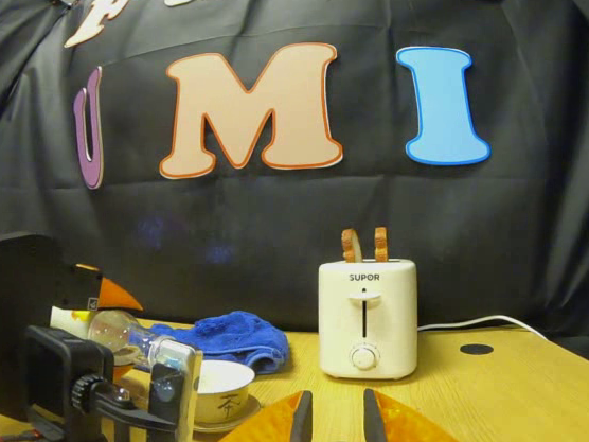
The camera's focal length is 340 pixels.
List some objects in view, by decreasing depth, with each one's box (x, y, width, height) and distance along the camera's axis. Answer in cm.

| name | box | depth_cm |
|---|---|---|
| orange letter | [159, 43, 184, 136] | 60.9 |
| blue letter | [396, 47, 94, 118] | 60.2 |
| blue towel | [149, 311, 139, 63] | 46.9 |
| white toaster | [318, 259, 99, 120] | 40.4 |
| white bowl | [195, 359, 60, 66] | 25.2 |

